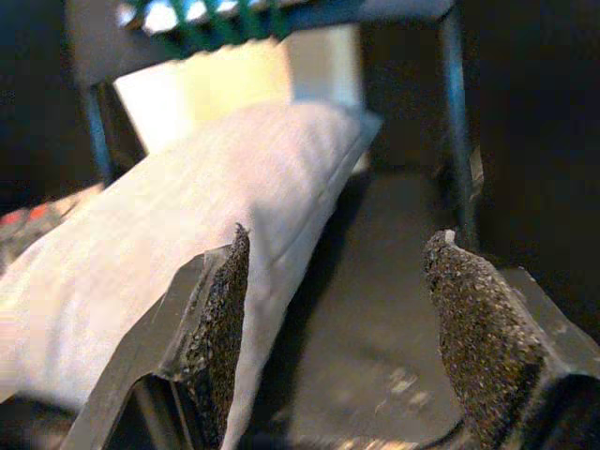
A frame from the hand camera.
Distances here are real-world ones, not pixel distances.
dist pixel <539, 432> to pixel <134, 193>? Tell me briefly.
roughly 30.9 cm
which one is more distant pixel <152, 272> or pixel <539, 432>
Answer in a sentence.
Pixel <152, 272> is the farther one.
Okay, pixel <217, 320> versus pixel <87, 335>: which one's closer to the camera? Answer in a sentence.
Pixel <217, 320> is nearer.
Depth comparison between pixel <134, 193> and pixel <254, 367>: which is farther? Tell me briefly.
Looks like pixel <134, 193>.
